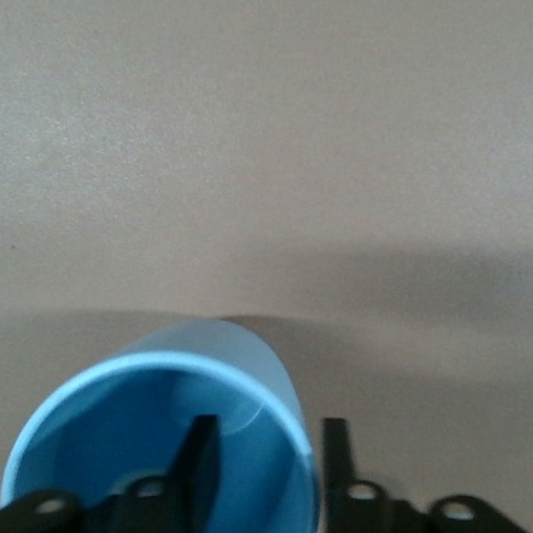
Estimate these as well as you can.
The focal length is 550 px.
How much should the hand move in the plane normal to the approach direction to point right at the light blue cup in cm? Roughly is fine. Left: 6 cm; up: 0 cm.
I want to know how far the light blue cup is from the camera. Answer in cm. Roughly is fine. 19 cm.
